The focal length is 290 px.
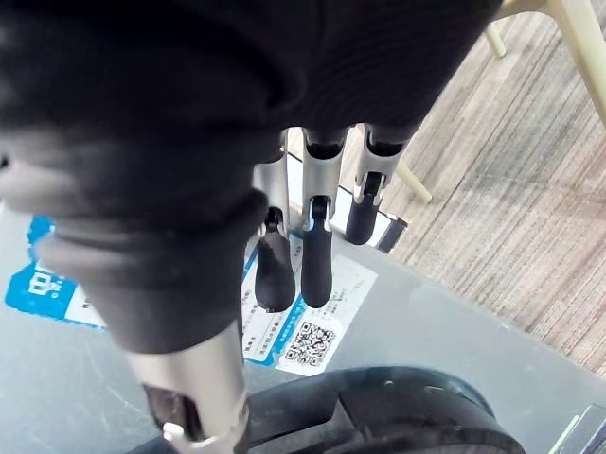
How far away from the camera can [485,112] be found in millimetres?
710

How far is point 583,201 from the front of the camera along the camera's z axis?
1.608 feet

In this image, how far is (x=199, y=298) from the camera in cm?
4.9

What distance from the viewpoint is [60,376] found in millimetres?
88

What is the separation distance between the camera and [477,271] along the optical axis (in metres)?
0.599

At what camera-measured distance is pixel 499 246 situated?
22.86 inches

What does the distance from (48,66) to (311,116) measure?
0.125ft

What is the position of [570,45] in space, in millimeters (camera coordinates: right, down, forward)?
(269, -189, 270)

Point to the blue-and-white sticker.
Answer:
(303, 332)

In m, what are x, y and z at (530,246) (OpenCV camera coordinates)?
(0.443, 0.015, 0.535)

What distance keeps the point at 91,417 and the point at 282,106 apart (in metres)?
0.115

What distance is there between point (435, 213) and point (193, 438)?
0.780 metres

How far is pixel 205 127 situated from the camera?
0.131 ft

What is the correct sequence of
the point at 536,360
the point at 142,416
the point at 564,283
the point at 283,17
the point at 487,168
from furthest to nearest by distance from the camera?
the point at 487,168 → the point at 564,283 → the point at 536,360 → the point at 142,416 → the point at 283,17

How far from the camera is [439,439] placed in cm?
13.3

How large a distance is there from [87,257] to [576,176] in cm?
72.5

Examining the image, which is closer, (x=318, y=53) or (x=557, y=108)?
(x=318, y=53)

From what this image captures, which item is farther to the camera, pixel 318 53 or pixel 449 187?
pixel 449 187
